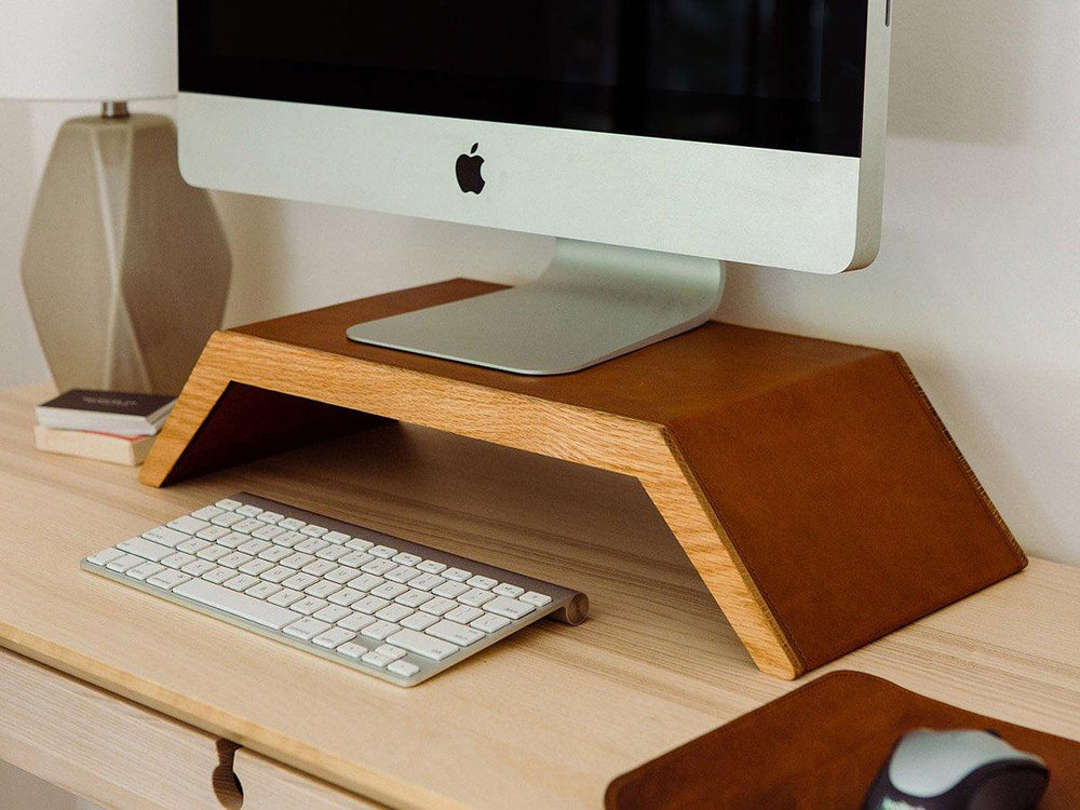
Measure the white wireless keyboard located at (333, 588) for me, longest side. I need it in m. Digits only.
0.31
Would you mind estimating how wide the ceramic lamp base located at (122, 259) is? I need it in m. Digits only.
0.17
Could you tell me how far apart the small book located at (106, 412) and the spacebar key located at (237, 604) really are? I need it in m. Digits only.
0.36
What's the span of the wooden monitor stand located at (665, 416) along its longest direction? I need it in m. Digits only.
0.53
